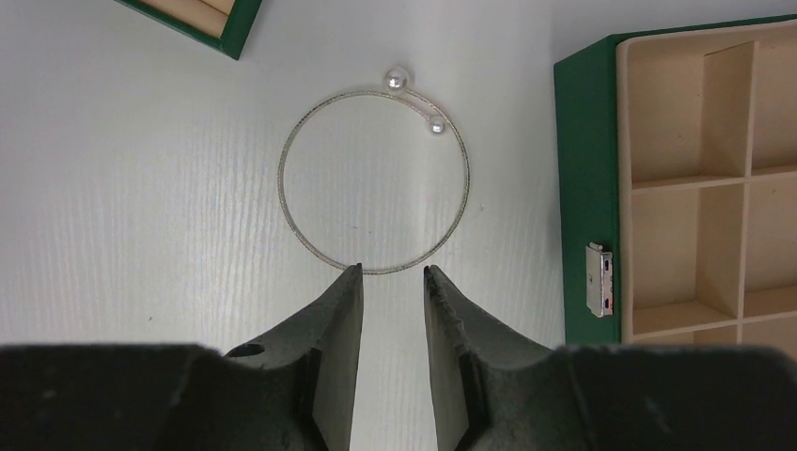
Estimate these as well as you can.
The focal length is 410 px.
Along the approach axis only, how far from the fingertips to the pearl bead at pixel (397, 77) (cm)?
12.2 centimetres along the approach axis.
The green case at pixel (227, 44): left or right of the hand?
I'd say left.
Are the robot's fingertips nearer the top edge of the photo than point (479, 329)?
Yes.
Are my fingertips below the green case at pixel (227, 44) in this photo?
Yes.
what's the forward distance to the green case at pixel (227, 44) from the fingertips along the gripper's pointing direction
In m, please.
Around 0.122 metres forward.
